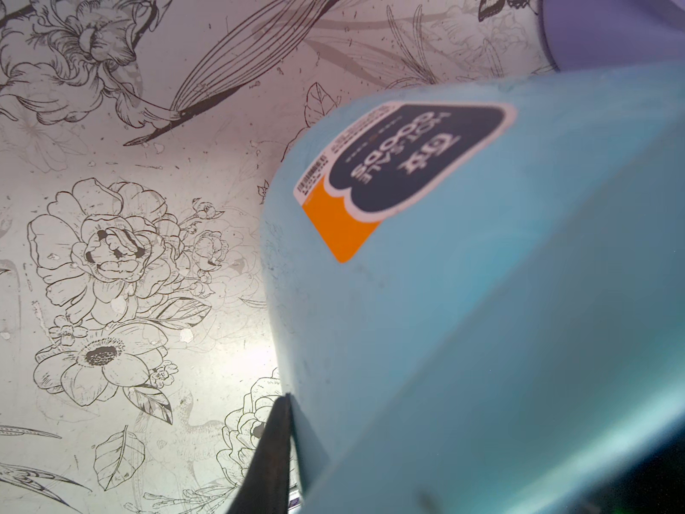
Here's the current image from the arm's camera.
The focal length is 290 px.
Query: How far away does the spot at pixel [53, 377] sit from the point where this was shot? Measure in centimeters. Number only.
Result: 20.5
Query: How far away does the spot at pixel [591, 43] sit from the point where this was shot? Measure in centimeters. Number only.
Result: 27.4
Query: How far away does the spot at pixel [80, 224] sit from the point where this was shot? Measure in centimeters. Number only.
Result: 19.4
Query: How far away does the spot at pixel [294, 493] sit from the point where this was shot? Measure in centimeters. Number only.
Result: 6.5
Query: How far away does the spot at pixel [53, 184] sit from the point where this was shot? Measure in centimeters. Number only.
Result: 18.4
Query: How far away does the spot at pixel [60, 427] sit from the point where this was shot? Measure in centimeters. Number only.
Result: 21.2
